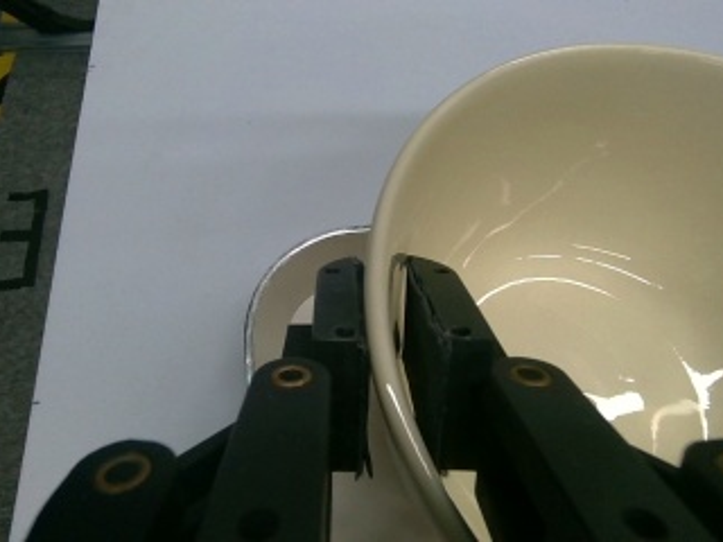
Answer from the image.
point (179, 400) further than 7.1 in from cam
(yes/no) no
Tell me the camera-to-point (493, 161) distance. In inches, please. 4.1 in
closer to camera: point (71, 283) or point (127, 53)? point (71, 283)
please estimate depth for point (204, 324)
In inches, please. 5.4 in
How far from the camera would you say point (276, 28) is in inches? 7.8 in
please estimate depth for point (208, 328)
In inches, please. 5.3 in
